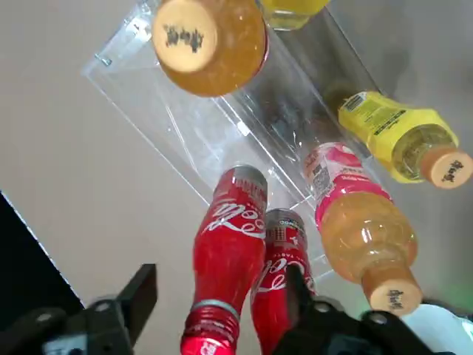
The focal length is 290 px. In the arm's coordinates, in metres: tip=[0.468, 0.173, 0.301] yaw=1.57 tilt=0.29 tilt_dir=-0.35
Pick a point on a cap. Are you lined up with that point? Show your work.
Cap: at (185, 26)
Going straight down, the gripper lands at: (229, 245)
Offset right in the image ≈ -0.014 m
Offset up in the image ≈ 0.121 m
Image right, in the arm's axes = (cos(yaw), sin(yaw)) = (cos(1.57), sin(1.57)) = (0.001, 1.000)
Image up, in the arm's axes = (-sin(yaw), cos(yaw)) = (-1.000, 0.001)
Move = offset right · image right + offset up · image up = -0.014 · (0.001, 1.000) + 0.121 · (-1.000, 0.001) = (-0.121, -0.014) m
Goal = tip + move = (0.468, 0.173) + (-0.121, -0.014) = (0.347, 0.159) m
Distance to move = √((-0.121)² + (-0.014)²) = 0.122 m
Lined up (within 0.02 m)? 0.122 ≥ 0.02, so no
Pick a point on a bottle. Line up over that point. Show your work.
Bottle: at (411, 140)
Going straight down, the gripper lands at: (229, 245)
Offset right in the image ≈ 0.139 m
Offset up in the image ≈ 0.046 m
Image right, in the arm's axes = (cos(yaw), sin(yaw)) = (cos(1.57), sin(1.57)) = (0.001, 1.000)
Image up, in the arm's axes = (-sin(yaw), cos(yaw)) = (-1.000, 0.001)
Move = offset right · image right + offset up · image up = 0.139 · (0.001, 1.000) + 0.046 · (-1.000, 0.001) = (-0.046, 0.139) m
Goal = tip + move = (0.468, 0.173) + (-0.046, 0.139) = (0.422, 0.312) m
Distance to move = √((-0.046)² + 0.139²) = 0.146 m
Lined up before the move (within 0.02 m)? 0.146 ≥ 0.02, so no
